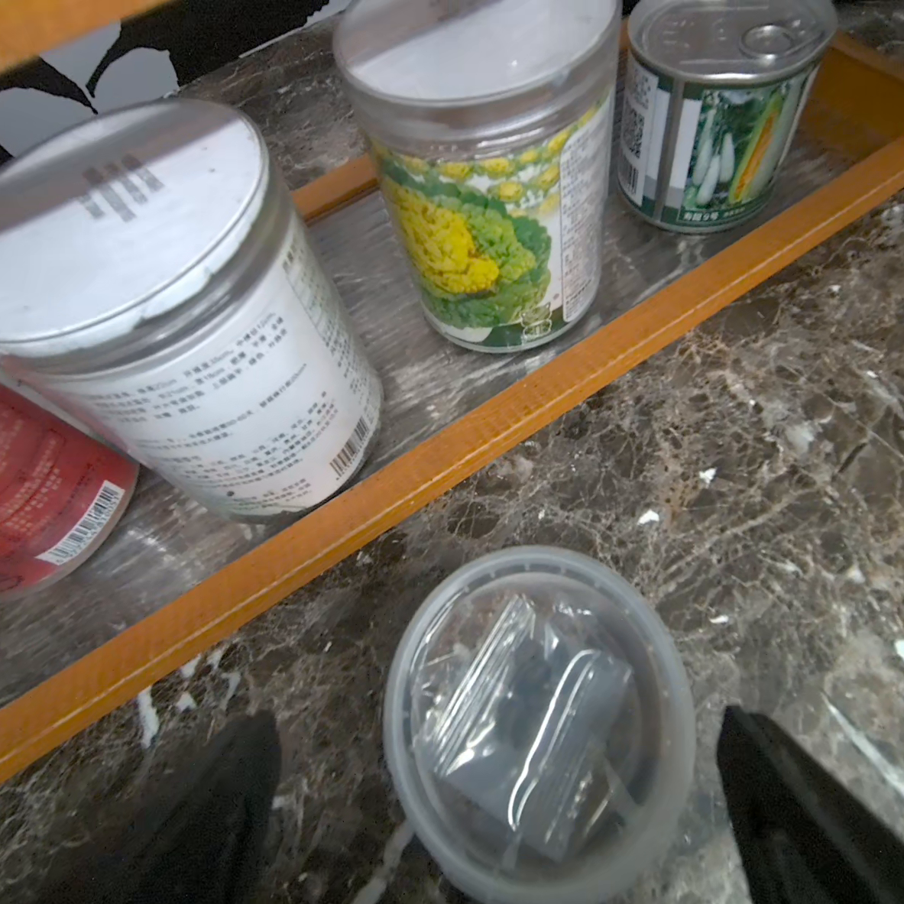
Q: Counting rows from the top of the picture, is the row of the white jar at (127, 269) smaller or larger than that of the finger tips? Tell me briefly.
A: The row number is smaller for the white jar at (127, 269).
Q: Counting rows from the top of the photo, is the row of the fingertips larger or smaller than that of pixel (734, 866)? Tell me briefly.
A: The row number is smaller for the fingertips.
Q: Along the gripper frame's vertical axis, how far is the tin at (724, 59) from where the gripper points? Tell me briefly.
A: Nudge it 12.1 cm up.
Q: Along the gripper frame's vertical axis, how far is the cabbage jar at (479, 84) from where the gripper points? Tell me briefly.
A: Nudge it 10.5 cm up.
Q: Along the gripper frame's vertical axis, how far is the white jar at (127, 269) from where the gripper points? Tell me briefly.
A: Nudge it 6.9 cm up.
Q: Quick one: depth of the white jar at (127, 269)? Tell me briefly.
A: 11.4 cm.
